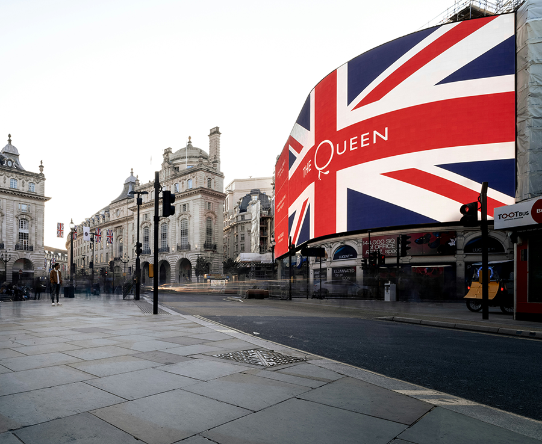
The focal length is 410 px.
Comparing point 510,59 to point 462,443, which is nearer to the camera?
point 462,443

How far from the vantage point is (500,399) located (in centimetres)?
414

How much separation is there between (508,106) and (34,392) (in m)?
34.1

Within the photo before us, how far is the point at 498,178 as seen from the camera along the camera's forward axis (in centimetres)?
2991

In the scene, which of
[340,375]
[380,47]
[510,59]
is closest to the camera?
[340,375]

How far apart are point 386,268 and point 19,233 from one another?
58.6 m

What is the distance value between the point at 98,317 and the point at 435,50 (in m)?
32.2

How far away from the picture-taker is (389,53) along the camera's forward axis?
3544cm

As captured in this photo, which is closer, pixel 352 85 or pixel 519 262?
pixel 519 262

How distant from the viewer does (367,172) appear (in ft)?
116

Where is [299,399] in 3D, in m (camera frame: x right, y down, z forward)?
(0.27, 1.65, 3.84)

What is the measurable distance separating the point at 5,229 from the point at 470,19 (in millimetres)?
66315

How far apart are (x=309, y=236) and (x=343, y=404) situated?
38.7m

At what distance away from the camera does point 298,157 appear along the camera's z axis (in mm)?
47812

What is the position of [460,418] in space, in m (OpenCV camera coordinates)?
(1.57, 1.63, 3.43)

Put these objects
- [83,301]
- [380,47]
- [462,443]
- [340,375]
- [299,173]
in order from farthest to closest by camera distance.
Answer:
[299,173], [380,47], [83,301], [340,375], [462,443]

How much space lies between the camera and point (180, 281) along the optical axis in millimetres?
70688

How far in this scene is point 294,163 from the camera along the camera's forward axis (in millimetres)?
49125

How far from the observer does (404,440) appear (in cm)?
291

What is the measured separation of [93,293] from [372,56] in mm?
31244

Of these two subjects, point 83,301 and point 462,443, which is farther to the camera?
point 83,301

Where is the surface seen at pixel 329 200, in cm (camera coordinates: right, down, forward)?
(549, -207, 3906)

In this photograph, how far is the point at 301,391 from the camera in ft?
13.6
